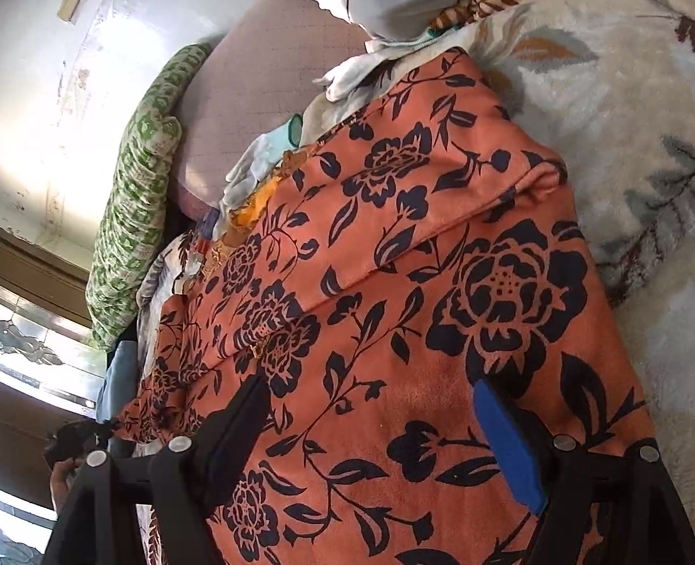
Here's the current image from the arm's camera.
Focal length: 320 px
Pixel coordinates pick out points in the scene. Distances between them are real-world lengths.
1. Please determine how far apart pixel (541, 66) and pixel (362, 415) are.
about 0.236 m
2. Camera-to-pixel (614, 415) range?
about 0.069 m
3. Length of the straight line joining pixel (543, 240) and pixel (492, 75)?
about 0.150 m
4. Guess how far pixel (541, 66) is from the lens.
about 0.147 m
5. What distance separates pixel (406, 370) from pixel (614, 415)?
about 0.088 m
